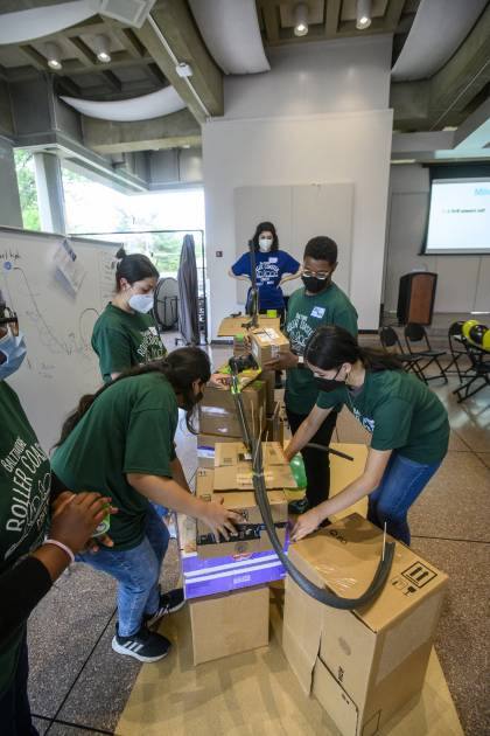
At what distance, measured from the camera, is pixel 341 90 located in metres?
4.96

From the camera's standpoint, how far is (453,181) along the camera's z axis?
20.8 feet

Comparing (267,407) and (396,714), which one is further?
(267,407)

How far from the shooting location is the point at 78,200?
759 centimetres

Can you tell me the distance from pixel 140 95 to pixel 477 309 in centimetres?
676

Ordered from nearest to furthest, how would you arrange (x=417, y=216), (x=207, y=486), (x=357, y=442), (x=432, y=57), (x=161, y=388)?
(x=161, y=388)
(x=207, y=486)
(x=357, y=442)
(x=432, y=57)
(x=417, y=216)

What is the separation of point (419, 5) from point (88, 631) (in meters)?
5.85

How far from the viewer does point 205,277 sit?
19.9 feet

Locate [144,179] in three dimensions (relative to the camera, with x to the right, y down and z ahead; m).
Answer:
(-2.21, -4.13, 7.99)

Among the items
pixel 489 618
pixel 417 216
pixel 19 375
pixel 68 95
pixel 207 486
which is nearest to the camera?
pixel 207 486

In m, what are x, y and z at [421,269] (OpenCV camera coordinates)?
(3.24, -1.81, 6.68)

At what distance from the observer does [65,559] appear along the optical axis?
74 centimetres

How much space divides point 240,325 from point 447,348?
5.18m

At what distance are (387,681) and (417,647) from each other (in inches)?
4.9

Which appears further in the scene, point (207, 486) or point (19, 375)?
point (19, 375)

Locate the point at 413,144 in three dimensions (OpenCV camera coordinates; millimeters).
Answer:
(2702, -3581, 5848)

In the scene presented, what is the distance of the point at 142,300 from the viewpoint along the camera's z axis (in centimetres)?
168

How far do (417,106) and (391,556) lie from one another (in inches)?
252

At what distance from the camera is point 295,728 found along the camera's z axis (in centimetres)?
114

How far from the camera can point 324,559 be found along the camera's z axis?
3.61 ft

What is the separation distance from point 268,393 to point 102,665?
135 centimetres

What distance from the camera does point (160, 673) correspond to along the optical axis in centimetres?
130

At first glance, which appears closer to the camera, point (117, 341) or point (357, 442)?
point (117, 341)
